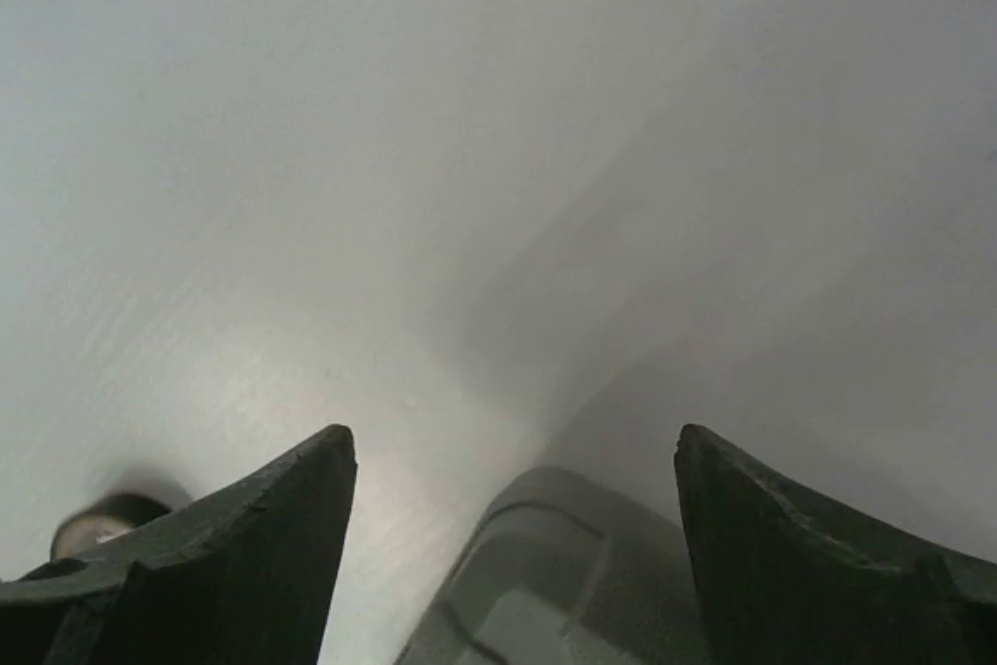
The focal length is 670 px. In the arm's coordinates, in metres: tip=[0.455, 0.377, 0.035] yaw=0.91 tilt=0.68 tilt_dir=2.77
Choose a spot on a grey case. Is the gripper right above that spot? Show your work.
Grey case: at (553, 660)
Going straight down, the gripper lands at: (532, 410)
Error right in the image ≈ 0.014 m
Error up in the image ≈ -0.039 m
Image right, in the arm's axes = (cos(yaw), sin(yaw)) = (cos(0.91), sin(0.91)) = (0.614, 0.790)
Image up, in the arm's axes = (-sin(yaw), cos(yaw)) = (-0.790, 0.614)
Move = error right * image right + error up * image up = 0.014 * (0.614, 0.790) + (-0.039) * (-0.790, 0.614) = (0.039, -0.013) m
New position = tip + move = (0.455, 0.377) + (0.039, -0.013) = (0.494, 0.364) m
Distance to move = sqrt(0.039^2 + (-0.013)^2) = 0.041 m
Lined up (within 0.02 m)? 0.041 >= 0.02, so no
